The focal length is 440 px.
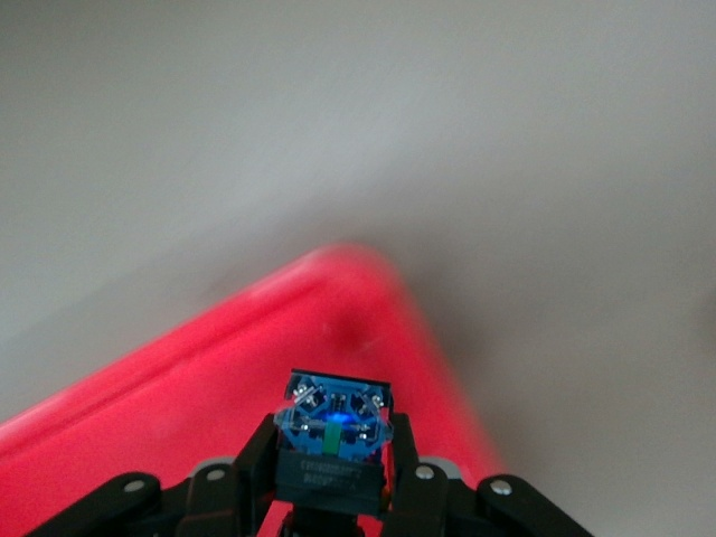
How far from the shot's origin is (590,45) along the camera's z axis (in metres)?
0.243

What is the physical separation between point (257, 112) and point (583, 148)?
0.189 metres

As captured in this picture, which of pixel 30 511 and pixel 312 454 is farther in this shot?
pixel 30 511

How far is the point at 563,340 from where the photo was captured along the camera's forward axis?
0.272 metres

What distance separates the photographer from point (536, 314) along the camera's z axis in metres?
0.269

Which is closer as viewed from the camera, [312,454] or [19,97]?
[312,454]

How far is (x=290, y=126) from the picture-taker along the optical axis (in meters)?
0.245

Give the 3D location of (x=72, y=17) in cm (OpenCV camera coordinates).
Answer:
(-15.6, -13.8, 23.2)

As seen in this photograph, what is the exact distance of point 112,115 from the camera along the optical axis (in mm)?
240

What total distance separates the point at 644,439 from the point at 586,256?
13.3cm

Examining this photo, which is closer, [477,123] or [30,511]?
[477,123]

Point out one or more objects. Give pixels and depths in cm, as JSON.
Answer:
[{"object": "dark-bodied button", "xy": [332, 415], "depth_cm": 13.6}, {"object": "tray", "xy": [169, 403], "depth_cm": 26.7}]

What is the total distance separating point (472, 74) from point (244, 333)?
20.0 centimetres

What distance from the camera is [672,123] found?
25.2 centimetres

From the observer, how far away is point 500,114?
248mm

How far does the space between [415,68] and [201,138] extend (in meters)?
0.127

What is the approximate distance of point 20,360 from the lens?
26.1 centimetres

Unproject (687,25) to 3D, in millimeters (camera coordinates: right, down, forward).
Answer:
(184, -140, 243)
